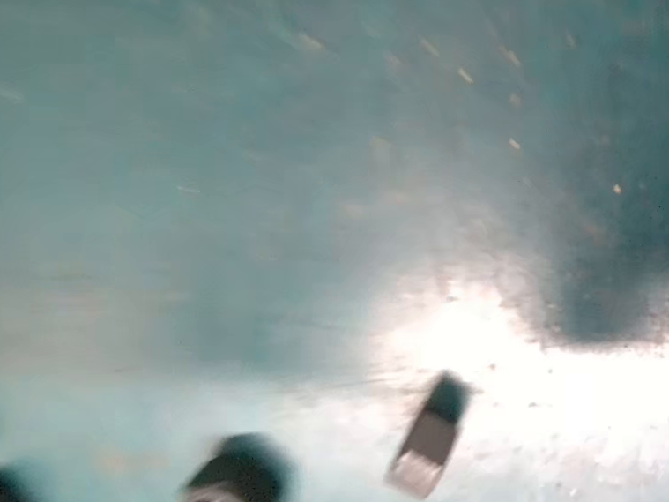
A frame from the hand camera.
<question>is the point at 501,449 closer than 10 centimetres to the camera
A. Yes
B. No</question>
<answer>B. No</answer>
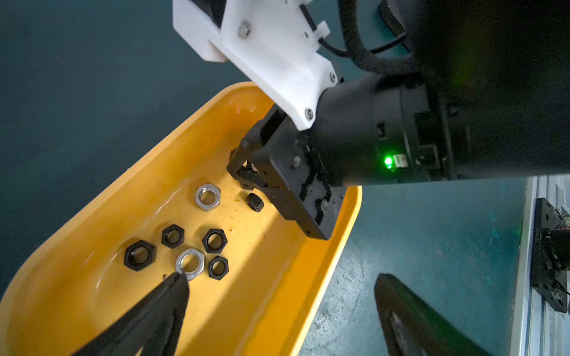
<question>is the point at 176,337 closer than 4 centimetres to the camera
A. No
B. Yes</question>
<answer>A. No</answer>
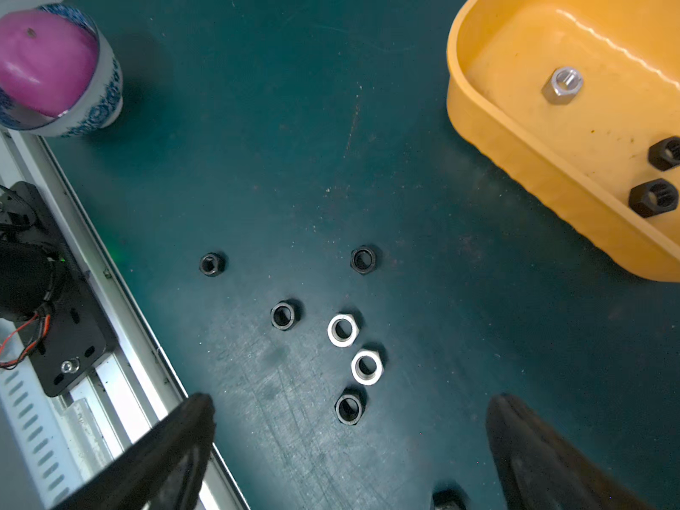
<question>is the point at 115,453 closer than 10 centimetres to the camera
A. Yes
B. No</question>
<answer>B. No</answer>
